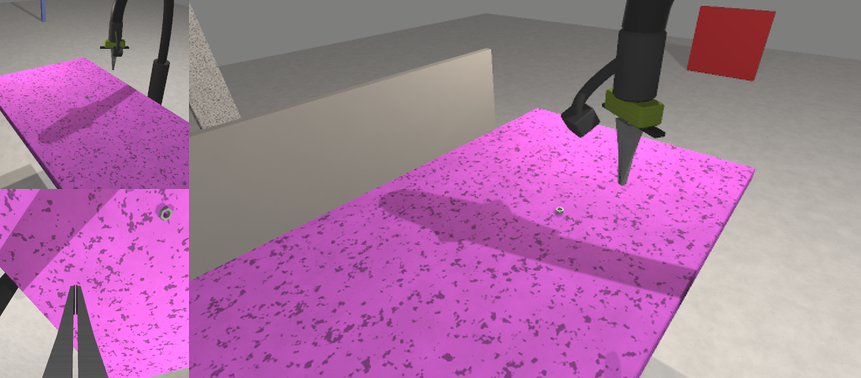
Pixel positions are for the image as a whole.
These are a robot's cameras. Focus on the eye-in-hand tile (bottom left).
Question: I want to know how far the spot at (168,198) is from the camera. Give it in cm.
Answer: 19.4 cm

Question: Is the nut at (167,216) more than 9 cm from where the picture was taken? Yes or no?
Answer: yes

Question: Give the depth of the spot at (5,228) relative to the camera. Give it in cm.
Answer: 19.2 cm

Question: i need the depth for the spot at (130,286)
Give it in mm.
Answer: 257 mm

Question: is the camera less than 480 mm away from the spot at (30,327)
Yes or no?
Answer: no

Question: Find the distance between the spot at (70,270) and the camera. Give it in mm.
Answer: 233 mm

